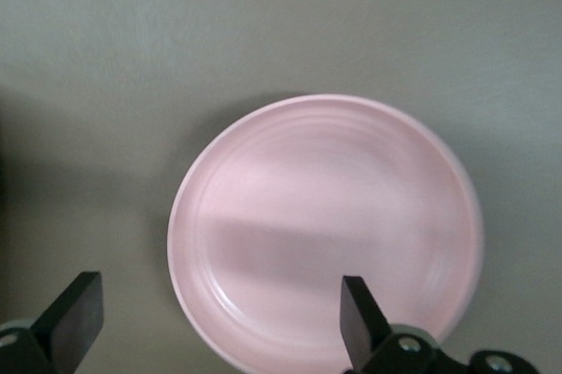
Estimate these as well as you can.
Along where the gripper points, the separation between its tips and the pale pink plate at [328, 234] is 0.118 m.
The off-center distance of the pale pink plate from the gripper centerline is 0.066 m right.
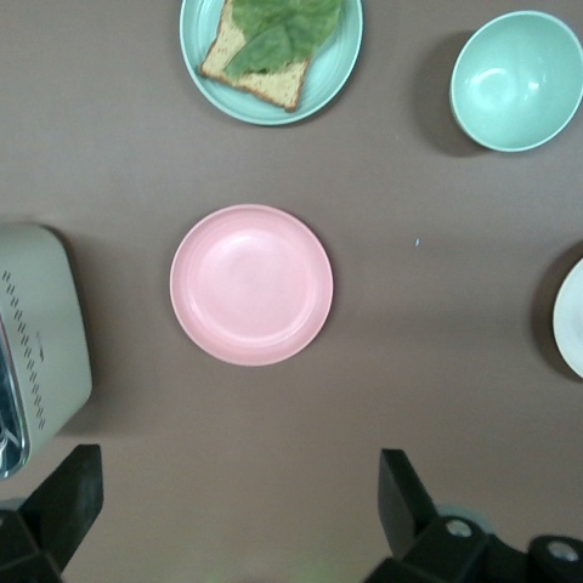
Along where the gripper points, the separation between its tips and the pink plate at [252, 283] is 0.437 m.
